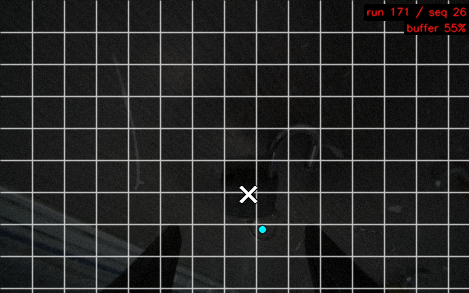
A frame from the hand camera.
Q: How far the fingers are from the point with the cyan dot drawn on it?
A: About 46 millimetres.
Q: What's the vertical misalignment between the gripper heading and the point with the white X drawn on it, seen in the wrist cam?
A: Up 24 millimetres.
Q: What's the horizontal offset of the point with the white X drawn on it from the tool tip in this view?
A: Right 5 millimetres.
